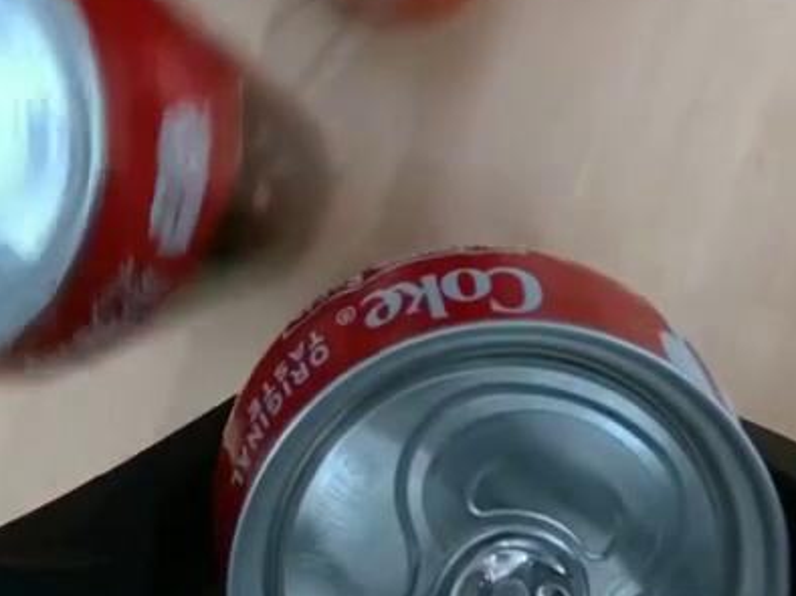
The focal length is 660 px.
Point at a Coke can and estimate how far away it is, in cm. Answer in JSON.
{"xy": [498, 467], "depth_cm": 7.0}
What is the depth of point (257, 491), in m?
0.07
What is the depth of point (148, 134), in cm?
8.1
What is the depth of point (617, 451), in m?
0.07
